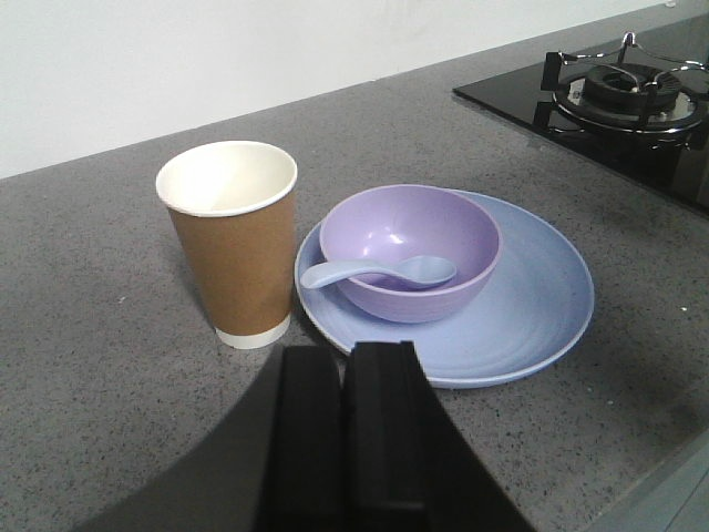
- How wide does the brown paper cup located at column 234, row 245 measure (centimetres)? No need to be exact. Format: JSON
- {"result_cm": 7}
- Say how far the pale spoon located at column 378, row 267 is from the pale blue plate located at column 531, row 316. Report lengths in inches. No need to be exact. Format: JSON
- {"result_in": 5}
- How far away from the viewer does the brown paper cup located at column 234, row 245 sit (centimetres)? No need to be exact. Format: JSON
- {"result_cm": 33}
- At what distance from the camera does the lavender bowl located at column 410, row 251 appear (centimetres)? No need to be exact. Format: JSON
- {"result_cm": 47}
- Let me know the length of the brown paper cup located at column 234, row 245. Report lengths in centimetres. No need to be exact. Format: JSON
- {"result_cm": 15}
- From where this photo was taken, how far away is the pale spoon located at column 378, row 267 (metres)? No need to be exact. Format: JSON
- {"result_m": 0.39}
